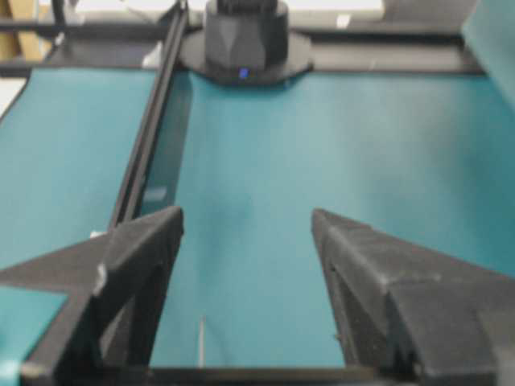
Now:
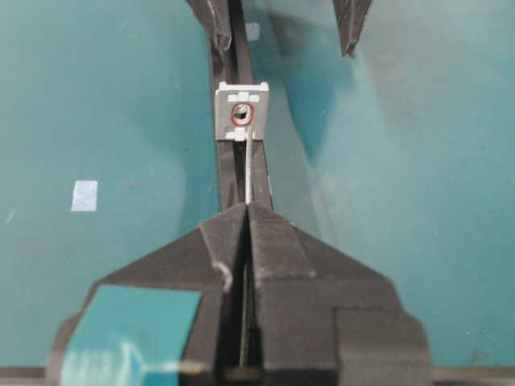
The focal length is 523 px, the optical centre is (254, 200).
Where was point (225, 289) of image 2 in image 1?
on the gripper
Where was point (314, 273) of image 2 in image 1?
on the gripper
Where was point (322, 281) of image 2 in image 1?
on the gripper
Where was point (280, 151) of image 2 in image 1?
hidden
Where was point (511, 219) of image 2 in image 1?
[270, 308]
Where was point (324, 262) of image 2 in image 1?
on the gripper
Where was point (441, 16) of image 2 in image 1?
[288, 179]
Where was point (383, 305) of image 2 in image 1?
on the gripper
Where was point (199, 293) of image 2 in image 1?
on the gripper
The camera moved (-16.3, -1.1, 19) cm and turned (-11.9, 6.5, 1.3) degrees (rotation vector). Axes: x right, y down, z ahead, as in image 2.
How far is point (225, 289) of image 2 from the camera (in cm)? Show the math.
In image 1: it moves with the camera, so can't triangulate
Depth ≈ 9.7 cm
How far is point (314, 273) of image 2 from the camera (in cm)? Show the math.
In image 1: it moves with the camera, so can't triangulate
Depth ≈ 9.5 cm
